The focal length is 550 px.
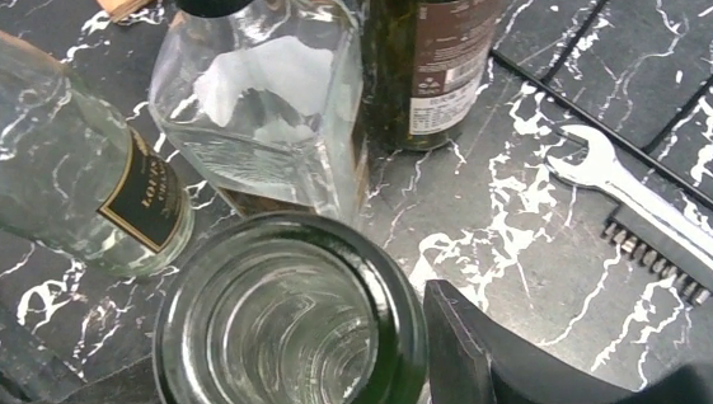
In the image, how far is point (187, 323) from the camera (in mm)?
90

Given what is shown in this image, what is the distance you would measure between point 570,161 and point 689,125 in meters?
0.089

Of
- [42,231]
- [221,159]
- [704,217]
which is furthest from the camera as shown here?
[704,217]

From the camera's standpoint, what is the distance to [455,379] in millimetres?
100

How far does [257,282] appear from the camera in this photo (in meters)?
0.098

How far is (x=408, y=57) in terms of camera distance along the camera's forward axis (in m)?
0.277

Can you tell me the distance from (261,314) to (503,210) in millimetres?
295

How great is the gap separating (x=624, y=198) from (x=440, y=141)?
0.419 ft

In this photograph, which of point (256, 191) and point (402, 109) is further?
point (402, 109)

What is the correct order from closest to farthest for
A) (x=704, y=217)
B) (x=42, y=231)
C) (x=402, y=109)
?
(x=42, y=231) → (x=402, y=109) → (x=704, y=217)

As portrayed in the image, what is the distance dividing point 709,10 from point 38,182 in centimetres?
45.7

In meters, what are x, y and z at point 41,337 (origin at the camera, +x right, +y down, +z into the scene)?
(-0.208, 0.090, 0.359)

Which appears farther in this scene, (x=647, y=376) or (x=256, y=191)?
(x=647, y=376)

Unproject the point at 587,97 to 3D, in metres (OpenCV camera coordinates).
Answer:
(0.165, -0.075, 0.394)

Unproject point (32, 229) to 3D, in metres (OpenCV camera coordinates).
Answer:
(-0.151, 0.013, 0.256)

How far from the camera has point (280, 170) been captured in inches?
8.04

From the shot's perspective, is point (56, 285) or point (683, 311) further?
point (56, 285)

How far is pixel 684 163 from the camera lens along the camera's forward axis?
373 millimetres

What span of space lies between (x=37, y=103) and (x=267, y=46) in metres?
0.116

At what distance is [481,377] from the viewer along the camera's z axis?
81 millimetres

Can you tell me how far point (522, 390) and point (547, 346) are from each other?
293 millimetres

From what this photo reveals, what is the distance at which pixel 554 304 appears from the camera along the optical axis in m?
0.347

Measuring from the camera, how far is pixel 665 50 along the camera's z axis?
403 millimetres
